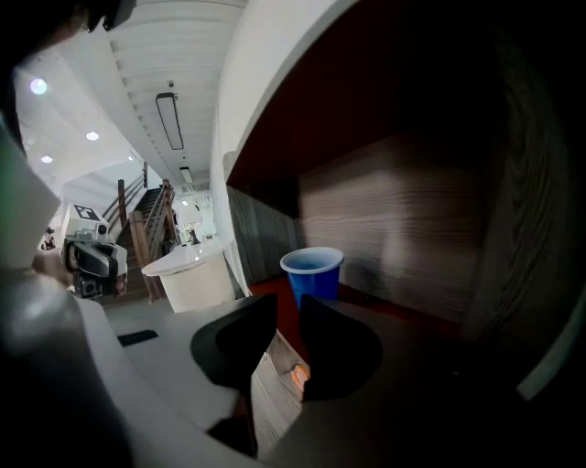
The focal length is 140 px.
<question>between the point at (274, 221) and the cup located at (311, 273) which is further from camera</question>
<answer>the point at (274, 221)</answer>
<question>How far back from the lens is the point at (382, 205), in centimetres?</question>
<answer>14.6 centimetres</answer>
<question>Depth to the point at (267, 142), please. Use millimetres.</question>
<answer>115 millimetres</answer>
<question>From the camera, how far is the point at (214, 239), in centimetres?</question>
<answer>130.6 centimetres</answer>
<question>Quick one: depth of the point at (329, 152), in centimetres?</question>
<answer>16.3 centimetres</answer>
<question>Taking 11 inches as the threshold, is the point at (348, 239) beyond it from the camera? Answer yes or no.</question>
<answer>no</answer>
